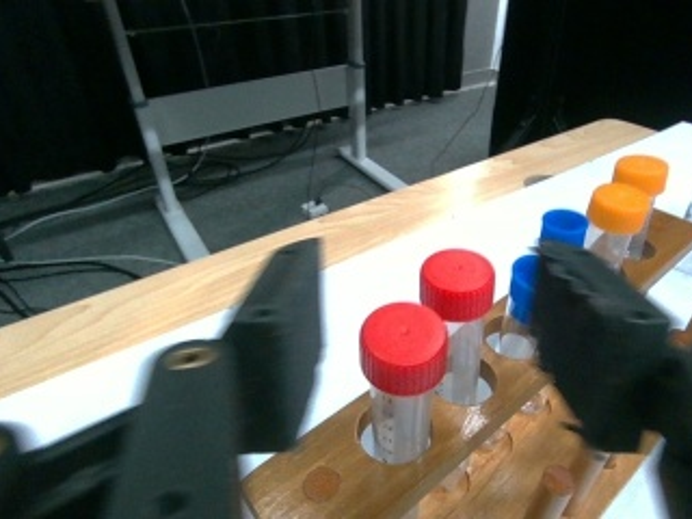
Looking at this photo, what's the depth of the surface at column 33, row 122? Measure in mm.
1759
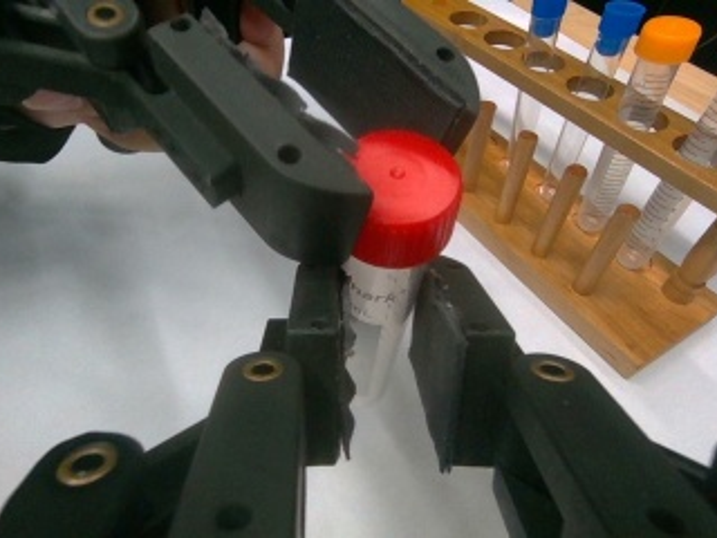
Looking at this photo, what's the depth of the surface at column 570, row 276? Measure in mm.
262
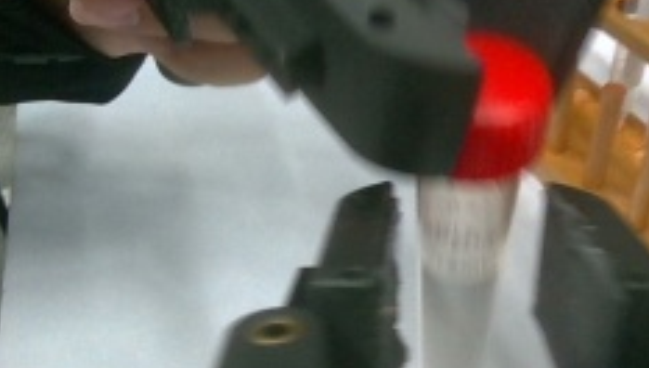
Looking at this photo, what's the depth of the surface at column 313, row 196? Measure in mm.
327
